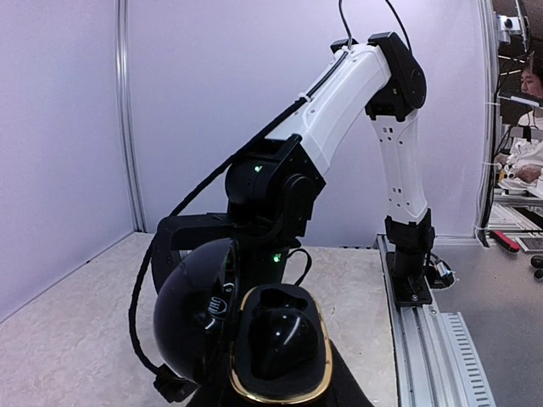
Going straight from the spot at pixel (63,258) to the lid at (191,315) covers 29.8 inches.
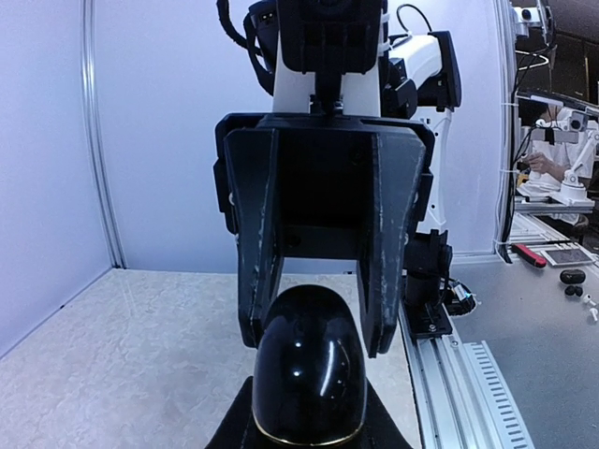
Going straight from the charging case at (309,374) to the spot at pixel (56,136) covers 33.4 inches.
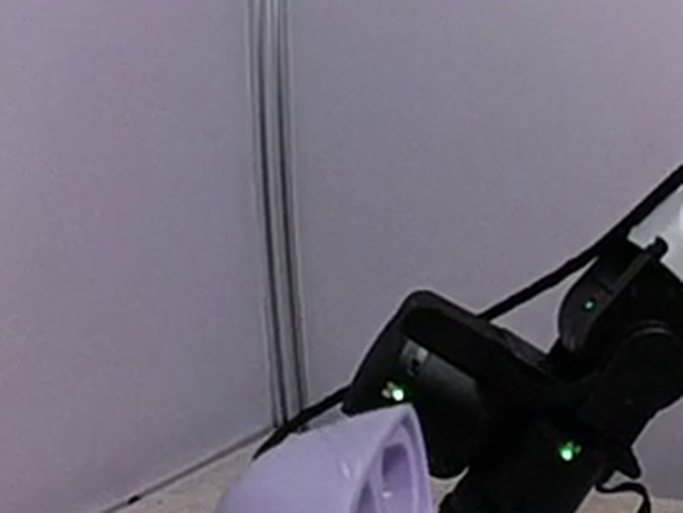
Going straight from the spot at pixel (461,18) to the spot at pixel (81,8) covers 14.3 inches.
